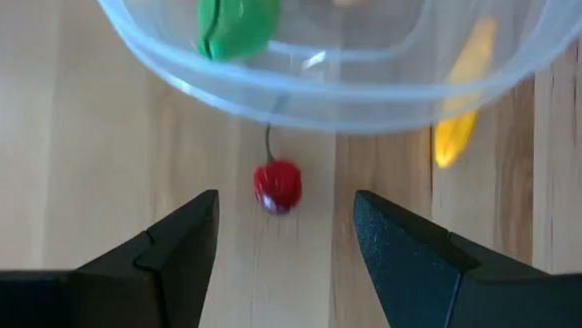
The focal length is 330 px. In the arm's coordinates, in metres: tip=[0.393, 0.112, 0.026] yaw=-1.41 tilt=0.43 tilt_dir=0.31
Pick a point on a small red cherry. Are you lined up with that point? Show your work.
Small red cherry: pixel (276, 185)
Spot straight below the gripper: (292, 201)
Gap right in the image ≈ -0.007 m
Gap up in the image ≈ 0.006 m
Image right, in the arm's axes = (cos(yaw), sin(yaw)) = (cos(-1.41), sin(-1.41)) = (0.160, -0.987)
Image up, in the arm's axes = (-sin(yaw), cos(yaw)) = (0.987, 0.160)
Move = gap right × image right + gap up × image up = -0.007 × (0.160, -0.987) + 0.006 × (0.987, 0.160) = (0.005, 0.008) m
Target = tip + move = (0.393, 0.112) + (0.005, 0.008) = (0.398, 0.120) m
Length of the move = √(0.005² + 0.008²) = 0.009 m
Lined up (within 0.02 m)? 0.009 < 0.02, so yes
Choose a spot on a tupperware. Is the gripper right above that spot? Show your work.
Tupperware: pixel (362, 86)
Spot straight below the gripper: (292, 201)
Gap right in the image ≈ 0.031 m
Gap up in the image ≈ 0.050 m
Image right, in the arm's axes = (cos(yaw), sin(yaw)) = (cos(-1.41), sin(-1.41)) = (0.160, -0.987)
Image up, in the arm's axes = (-sin(yaw), cos(yaw)) = (0.987, 0.160)
Move = gap right × image right + gap up × image up = 0.031 × (0.160, -0.987) + 0.050 × (0.987, 0.160) = (0.054, -0.023) m
Target = tip + move = (0.393, 0.112) + (0.054, -0.023) = (0.447, 0.089) m
Length of the move = √(0.054² + (-0.023)²) = 0.059 m
Lined up (within 0.02 m)? 0.059 ≥ 0.02, so no
